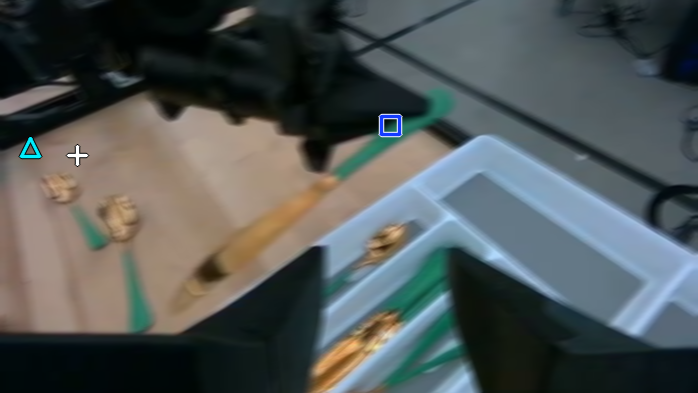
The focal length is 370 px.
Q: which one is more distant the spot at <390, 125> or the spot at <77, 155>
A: The spot at <77, 155>
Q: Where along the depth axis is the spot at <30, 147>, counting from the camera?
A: Approx. 623 mm
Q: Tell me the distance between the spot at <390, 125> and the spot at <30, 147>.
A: Approx. 675 mm
